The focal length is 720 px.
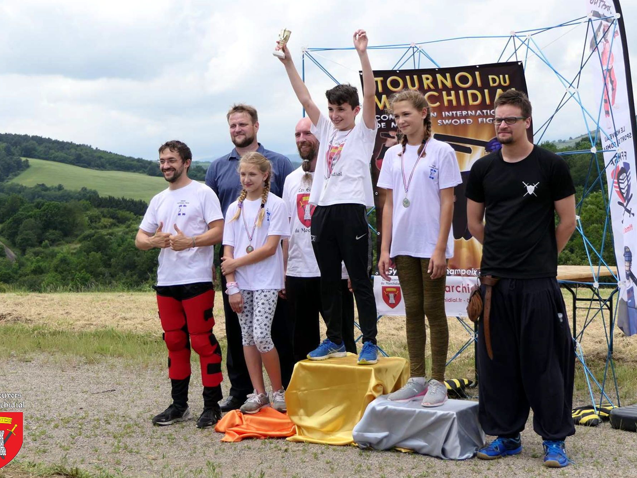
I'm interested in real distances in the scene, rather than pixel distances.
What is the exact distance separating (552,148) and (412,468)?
27.7 ft

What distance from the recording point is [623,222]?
211 inches

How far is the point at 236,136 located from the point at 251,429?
86.0 inches

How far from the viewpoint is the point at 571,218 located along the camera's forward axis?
13.3 feet

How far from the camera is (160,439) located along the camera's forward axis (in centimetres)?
487

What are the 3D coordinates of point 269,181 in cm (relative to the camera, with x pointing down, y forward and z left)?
(-42, 527, 36)

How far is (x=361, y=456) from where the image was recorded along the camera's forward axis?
14.2ft

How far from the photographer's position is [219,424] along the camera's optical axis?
5.04m

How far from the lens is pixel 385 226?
187 inches

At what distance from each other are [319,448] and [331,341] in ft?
2.58

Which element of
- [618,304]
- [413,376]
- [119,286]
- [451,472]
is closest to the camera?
[451,472]

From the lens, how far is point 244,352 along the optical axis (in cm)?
524

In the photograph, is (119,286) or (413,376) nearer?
(413,376)

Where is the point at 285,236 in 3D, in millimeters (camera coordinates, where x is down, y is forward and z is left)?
(-16, 5177, 239)

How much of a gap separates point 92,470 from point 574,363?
2825 millimetres

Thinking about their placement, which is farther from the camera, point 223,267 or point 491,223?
point 223,267

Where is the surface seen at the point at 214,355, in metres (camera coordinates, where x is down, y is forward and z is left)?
(0.85, 5.26, 0.75)

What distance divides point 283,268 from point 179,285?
0.75 metres

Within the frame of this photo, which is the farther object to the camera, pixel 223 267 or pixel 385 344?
pixel 385 344

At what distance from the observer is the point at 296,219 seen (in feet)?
17.9

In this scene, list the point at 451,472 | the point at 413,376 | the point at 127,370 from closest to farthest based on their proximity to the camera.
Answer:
the point at 451,472
the point at 413,376
the point at 127,370

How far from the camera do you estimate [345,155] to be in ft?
15.8

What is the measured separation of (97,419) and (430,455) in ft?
8.66
